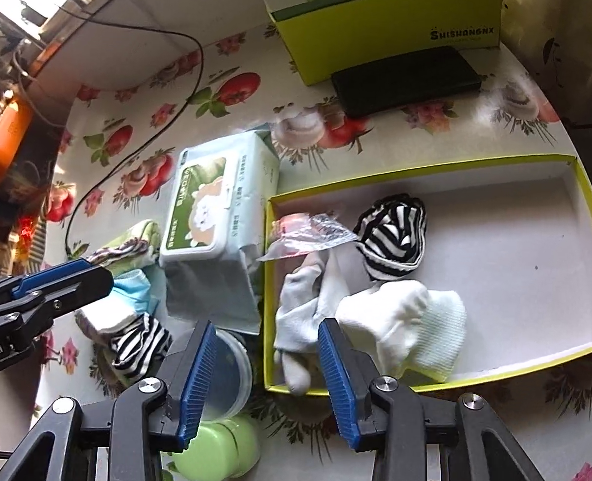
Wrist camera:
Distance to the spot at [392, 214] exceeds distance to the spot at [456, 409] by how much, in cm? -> 14.2
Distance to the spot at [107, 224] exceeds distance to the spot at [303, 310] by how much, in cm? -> 18.5
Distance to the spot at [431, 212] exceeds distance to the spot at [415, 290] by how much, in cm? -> 5.4
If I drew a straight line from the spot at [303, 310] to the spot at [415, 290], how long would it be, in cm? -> 7.1
